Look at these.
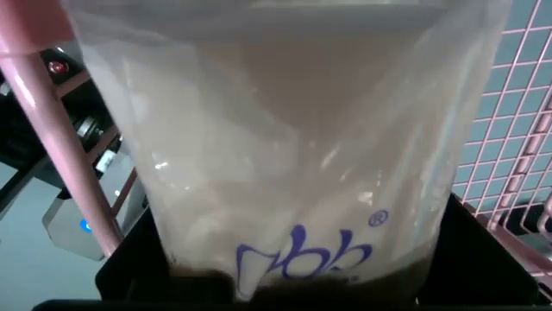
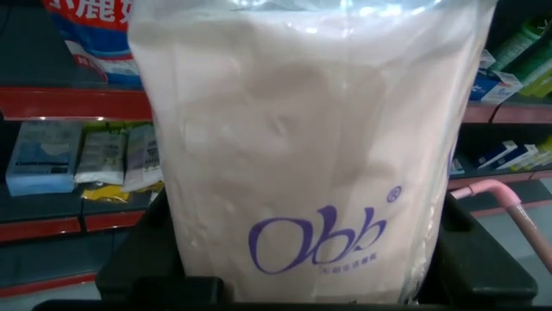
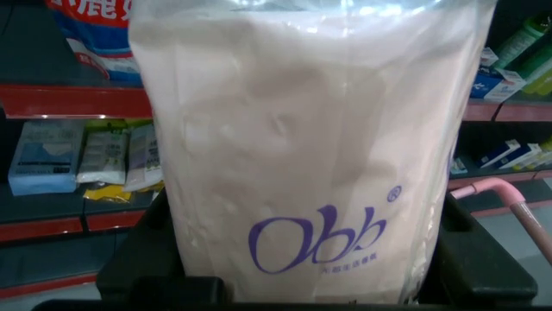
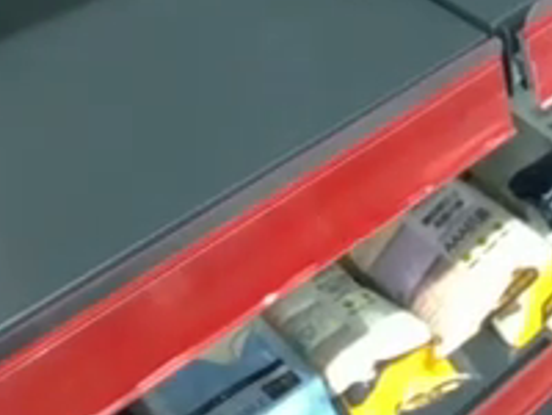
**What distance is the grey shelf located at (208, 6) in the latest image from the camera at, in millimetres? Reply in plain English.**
Its depth is about 421 mm.

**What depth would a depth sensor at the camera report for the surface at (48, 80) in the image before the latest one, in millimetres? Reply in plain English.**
Looks like 331 mm.

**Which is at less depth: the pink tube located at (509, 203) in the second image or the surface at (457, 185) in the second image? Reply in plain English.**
It looks like the pink tube located at (509, 203) in the second image is nearer.

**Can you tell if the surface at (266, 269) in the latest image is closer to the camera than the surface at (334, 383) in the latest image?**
yes

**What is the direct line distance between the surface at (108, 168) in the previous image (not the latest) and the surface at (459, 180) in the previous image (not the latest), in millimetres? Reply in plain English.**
Around 1122 mm.

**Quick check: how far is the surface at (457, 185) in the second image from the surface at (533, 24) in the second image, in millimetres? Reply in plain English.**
Straight line: 601 mm.

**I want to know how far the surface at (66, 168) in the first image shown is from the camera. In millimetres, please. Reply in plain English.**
88 mm.

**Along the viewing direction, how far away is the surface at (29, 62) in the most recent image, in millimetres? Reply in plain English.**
I'd say 396 mm.

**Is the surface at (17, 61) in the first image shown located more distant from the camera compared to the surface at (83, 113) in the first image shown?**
no

